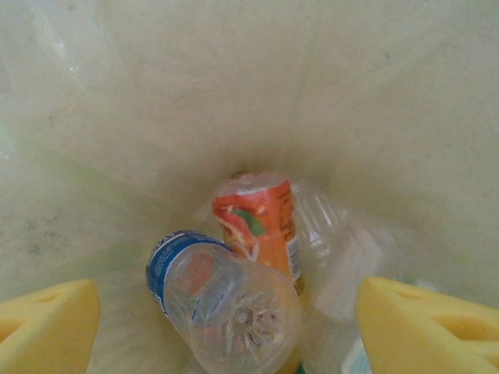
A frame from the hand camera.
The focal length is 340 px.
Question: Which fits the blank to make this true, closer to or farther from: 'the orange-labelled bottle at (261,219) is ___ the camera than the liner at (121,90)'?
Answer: farther from

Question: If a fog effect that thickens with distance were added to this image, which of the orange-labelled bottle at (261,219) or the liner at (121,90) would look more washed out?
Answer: the orange-labelled bottle

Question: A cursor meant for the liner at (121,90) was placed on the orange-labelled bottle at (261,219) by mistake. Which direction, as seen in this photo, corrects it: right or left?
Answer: left

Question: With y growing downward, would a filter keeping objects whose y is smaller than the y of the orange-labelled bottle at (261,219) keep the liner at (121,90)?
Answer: yes

